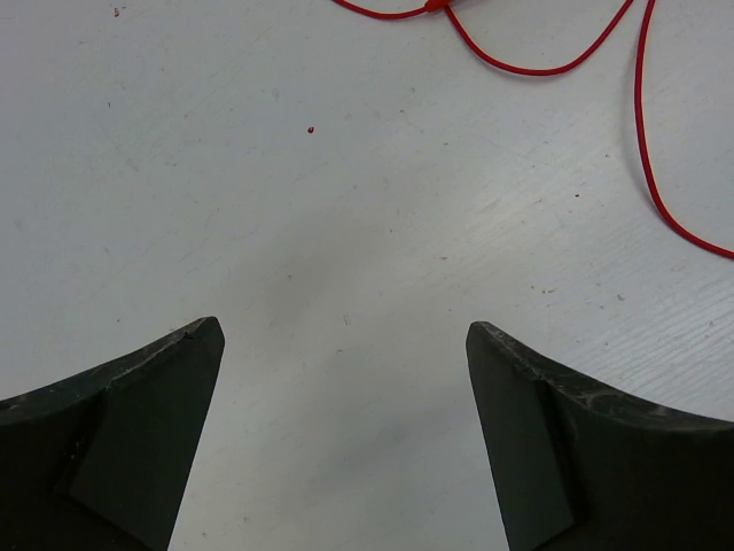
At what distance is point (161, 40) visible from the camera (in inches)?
12.57

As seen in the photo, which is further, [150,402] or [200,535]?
[200,535]

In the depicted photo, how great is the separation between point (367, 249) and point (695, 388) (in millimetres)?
176

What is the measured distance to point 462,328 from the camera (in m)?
0.244

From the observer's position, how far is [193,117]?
1.007 ft

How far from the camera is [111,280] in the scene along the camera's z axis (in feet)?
1.061

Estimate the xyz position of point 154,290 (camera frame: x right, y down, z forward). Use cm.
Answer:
(-14.1, 0.8, 31.1)

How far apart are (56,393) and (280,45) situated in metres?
0.266

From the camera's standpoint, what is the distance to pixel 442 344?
24.7cm

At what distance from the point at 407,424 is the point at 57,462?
0.201m

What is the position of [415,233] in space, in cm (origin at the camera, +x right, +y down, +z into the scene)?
(3.2, -2.6, 25.4)

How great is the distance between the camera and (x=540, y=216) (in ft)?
0.766

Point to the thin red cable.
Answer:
(539, 72)

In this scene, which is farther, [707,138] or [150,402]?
[707,138]

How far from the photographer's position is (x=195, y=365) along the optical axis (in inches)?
5.08

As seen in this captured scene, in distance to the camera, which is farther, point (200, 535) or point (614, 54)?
point (200, 535)

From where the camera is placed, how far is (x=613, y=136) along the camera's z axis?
0.225m

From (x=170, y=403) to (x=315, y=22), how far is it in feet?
0.841
